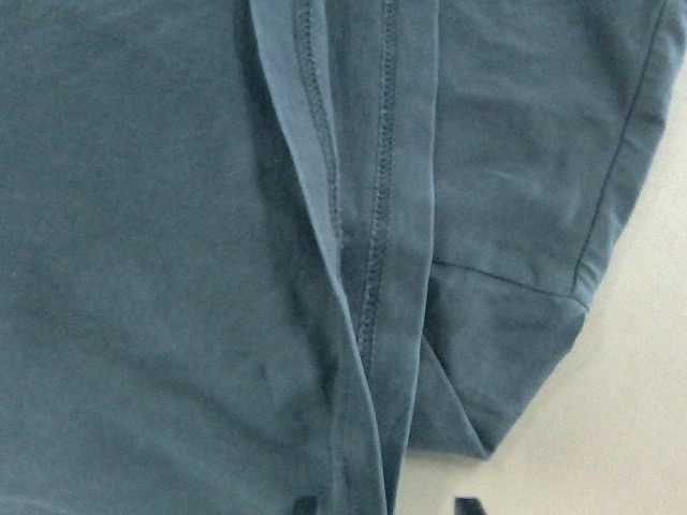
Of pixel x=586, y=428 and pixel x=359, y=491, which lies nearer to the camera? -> pixel x=359, y=491
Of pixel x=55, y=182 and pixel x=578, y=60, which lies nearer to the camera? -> pixel x=55, y=182
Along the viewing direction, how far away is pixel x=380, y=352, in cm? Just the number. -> 17.1
